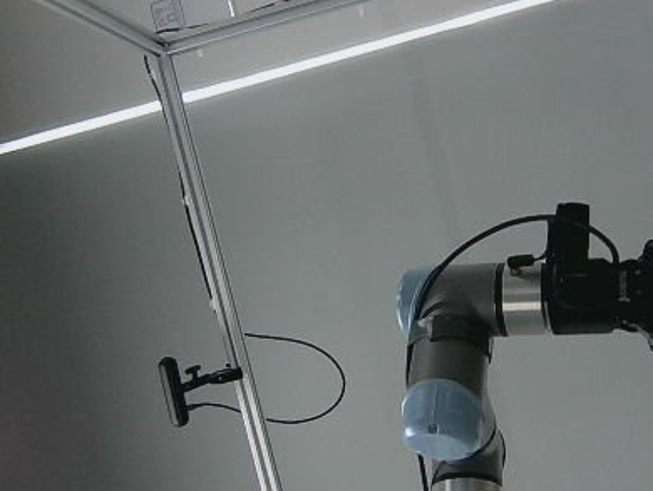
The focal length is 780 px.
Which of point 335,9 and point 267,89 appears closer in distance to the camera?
point 335,9

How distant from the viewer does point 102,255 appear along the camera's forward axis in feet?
8.96

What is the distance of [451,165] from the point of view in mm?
2529

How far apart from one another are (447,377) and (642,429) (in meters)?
1.99

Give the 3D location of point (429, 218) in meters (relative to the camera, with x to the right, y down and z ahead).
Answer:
(0.339, -0.088, 2.547)

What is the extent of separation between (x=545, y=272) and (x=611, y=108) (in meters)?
1.88

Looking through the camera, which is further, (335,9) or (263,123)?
(263,123)

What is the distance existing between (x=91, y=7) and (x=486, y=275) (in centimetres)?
73.1

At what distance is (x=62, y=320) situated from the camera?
109.16 inches

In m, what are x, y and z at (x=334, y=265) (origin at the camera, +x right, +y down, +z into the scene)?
(0.026, 0.067, 2.616)

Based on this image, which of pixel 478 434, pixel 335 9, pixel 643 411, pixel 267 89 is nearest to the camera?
pixel 478 434

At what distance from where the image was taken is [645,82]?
2.39 metres

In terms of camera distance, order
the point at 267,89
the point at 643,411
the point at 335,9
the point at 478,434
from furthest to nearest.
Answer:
the point at 267,89
the point at 643,411
the point at 335,9
the point at 478,434

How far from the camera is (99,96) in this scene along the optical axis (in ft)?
8.89

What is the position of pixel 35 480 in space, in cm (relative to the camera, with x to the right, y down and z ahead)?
(-100.9, 81.9, 281.4)

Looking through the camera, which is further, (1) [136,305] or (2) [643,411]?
(1) [136,305]

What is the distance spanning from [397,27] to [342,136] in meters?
0.40

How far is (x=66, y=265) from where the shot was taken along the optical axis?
276.4cm

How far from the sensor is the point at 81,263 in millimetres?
2751

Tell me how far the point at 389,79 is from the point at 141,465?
1.55 meters

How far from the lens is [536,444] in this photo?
8.151 feet

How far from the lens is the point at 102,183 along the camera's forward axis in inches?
107.16

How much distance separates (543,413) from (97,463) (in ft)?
5.01
